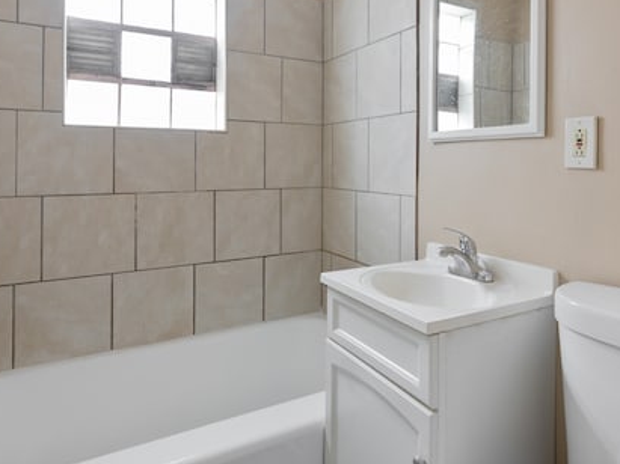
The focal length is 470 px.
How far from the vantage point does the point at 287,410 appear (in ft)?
4.75

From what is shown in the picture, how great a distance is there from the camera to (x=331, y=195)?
230 cm

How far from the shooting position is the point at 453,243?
5.23 ft

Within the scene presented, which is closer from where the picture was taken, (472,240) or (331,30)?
(472,240)

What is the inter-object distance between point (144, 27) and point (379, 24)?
1031 mm

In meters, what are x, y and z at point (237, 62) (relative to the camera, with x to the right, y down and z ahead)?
(-0.32, -0.77, 2.11)

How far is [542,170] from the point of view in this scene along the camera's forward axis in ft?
4.10

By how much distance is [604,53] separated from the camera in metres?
1.08

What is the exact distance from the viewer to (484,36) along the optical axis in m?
1.41

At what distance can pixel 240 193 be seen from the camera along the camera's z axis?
7.12 feet

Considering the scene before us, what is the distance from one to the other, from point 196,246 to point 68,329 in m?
0.58

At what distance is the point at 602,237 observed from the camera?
1.11 metres

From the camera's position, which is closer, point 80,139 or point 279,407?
point 279,407

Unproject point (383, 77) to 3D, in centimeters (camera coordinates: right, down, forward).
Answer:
(30, -63, 187)

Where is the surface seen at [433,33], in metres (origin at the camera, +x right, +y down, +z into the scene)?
(0.44, -0.70, 1.59)

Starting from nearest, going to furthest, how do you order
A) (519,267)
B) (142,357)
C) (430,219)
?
1. (519,267)
2. (430,219)
3. (142,357)

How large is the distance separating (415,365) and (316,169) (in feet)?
4.67

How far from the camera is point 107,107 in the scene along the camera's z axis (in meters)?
2.05

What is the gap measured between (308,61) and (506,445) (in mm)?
1829

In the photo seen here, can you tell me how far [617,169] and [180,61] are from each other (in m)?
1.81

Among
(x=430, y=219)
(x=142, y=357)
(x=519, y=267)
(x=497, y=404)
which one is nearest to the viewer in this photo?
(x=497, y=404)

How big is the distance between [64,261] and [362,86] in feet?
4.59

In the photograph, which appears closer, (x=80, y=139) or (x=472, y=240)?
(x=472, y=240)
